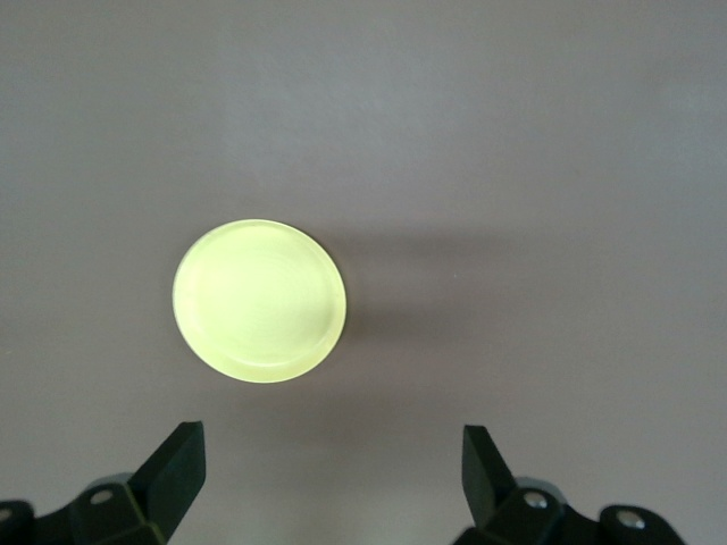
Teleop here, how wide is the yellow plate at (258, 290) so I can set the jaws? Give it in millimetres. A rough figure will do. 187 mm
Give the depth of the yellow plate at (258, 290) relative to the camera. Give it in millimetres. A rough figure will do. 486 mm
